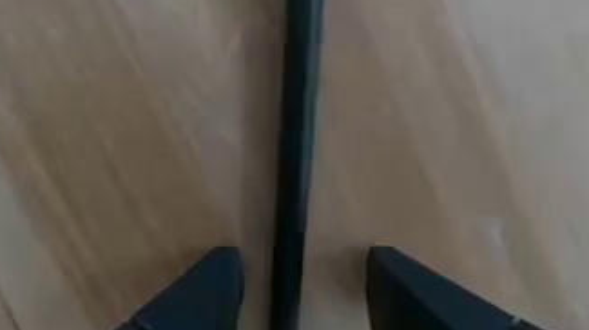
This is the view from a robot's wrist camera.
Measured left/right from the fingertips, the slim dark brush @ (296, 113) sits 0.4 centimetres left.
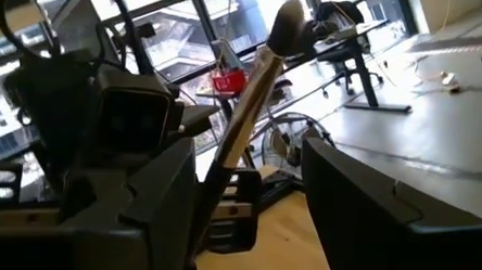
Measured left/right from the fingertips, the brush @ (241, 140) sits 0.4 centimetres left.
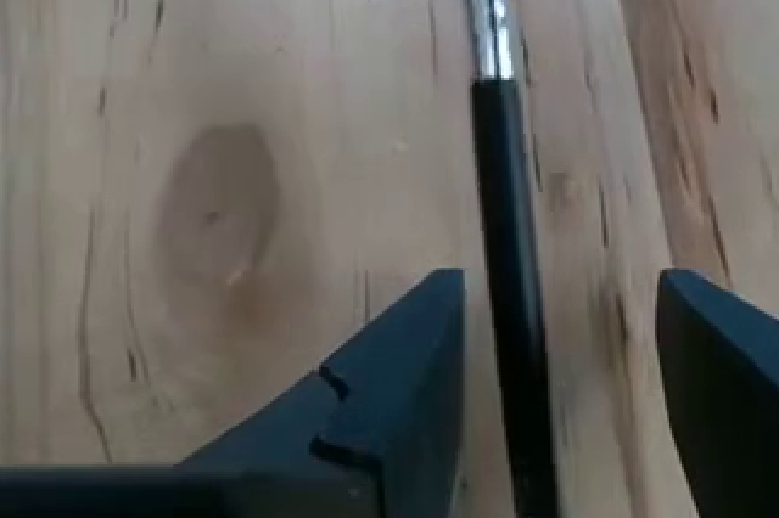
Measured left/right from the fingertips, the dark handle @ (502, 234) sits 1.0 centimetres left.
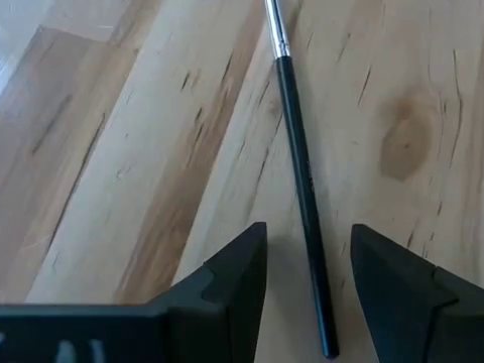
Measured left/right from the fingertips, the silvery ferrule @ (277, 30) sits 1.3 centimetres left.
